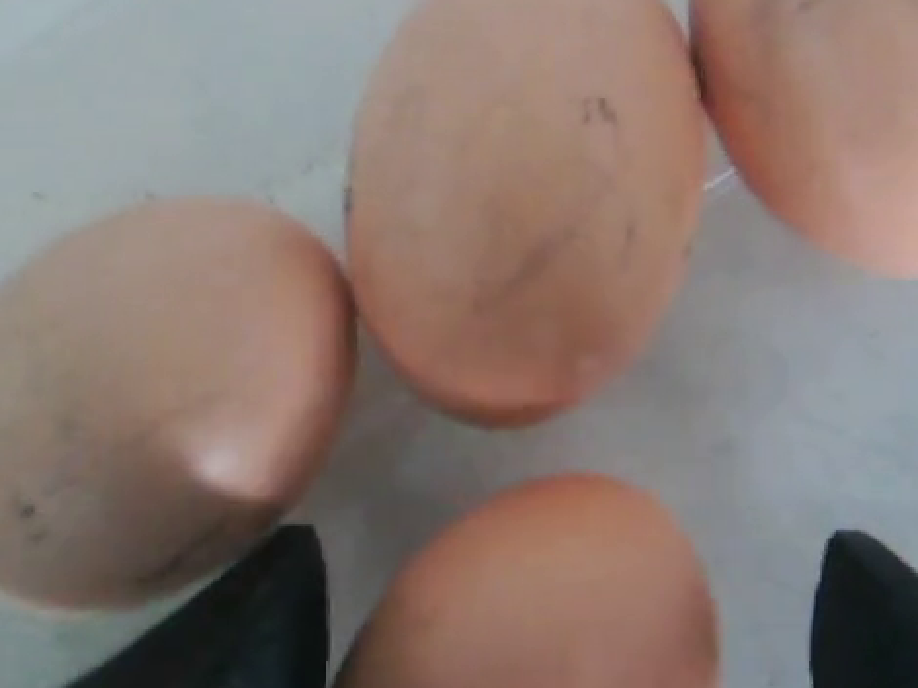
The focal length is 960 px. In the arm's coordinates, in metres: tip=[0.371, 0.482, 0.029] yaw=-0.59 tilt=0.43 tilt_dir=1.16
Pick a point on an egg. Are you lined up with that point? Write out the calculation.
Egg: pixel (159, 370)
Spot straight below the gripper: (578, 595)
Gap right in the picture ≈ -0.042 m
Gap up in the picture ≈ 0.026 m
Picture right, in the arm's axes = (cos(yaw), sin(yaw)) = (cos(-0.59), sin(-0.59)) = (0.831, -0.556)
Picture up, in the arm's axes = (-sin(yaw), cos(yaw)) = (0.556, 0.831)
Move = gap right × picture right + gap up × picture up = -0.042 × (0.831, -0.556) + 0.026 × (0.556, 0.831) = (-0.020, 0.045) m
Goal = tip + move = (0.371, 0.482) + (-0.020, 0.045) = (0.351, 0.527) m
Distance to move = √((-0.020)² + 0.045²) = 0.049 m
Lined up (within 0.02 m)? 0.049 ≥ 0.02, so no
